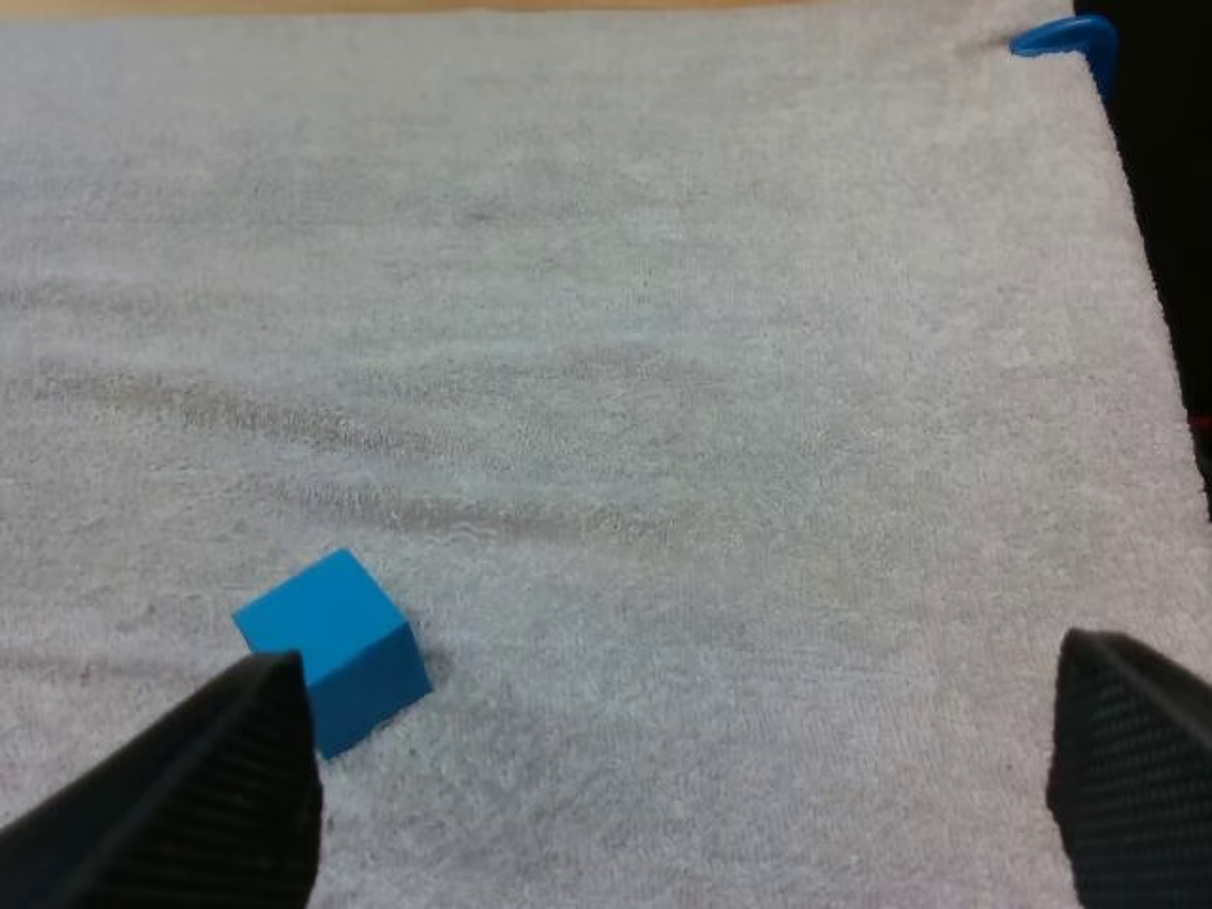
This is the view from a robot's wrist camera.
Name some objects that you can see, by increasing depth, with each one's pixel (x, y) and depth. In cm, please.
1. blue cube: [362, 665], 32.6 cm
2. gray towel: [741, 423], 41.7 cm
3. blue plastic clamp: [1097, 38], 57.1 cm

